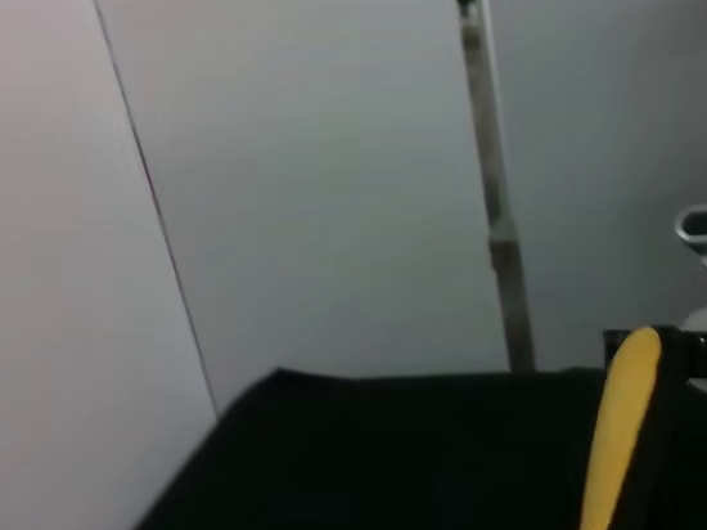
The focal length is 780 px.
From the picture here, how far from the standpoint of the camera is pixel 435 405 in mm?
880

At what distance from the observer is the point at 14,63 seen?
0.736 m

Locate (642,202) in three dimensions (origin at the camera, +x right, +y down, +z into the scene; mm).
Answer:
(349, -76, 955)

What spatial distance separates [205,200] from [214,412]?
0.895 feet

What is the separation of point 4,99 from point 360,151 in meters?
0.359

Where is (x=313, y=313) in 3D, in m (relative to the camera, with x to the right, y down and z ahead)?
(-0.049, 0.058, 0.942)

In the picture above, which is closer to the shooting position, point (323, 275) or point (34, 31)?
point (34, 31)

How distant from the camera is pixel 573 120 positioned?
932 mm

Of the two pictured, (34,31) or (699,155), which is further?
(699,155)

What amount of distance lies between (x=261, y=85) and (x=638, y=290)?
53.1cm

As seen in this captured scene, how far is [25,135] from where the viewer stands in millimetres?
740

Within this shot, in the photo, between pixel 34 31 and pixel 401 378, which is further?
pixel 401 378

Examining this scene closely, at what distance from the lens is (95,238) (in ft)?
2.672

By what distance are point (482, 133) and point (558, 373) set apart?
284 mm

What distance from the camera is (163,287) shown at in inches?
35.80

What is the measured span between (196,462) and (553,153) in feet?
1.805

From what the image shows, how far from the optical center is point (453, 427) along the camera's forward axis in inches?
32.72

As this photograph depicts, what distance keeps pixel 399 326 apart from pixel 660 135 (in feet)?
1.249

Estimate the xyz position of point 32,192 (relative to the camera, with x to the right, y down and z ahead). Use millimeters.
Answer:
(-302, -69, 742)

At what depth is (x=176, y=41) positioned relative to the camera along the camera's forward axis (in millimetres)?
841

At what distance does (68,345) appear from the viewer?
0.764 meters
